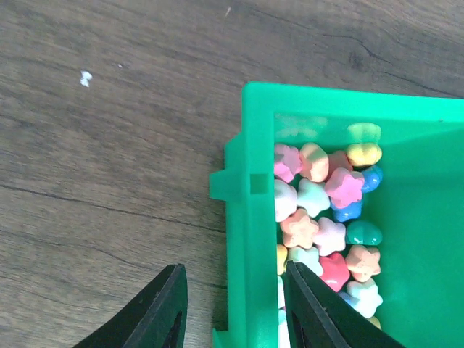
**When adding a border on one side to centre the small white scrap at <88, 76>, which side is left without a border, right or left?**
right

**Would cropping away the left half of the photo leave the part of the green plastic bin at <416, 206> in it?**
yes

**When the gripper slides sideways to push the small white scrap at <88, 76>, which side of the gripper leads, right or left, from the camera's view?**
left

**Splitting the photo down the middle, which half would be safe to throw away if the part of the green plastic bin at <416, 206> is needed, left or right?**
left

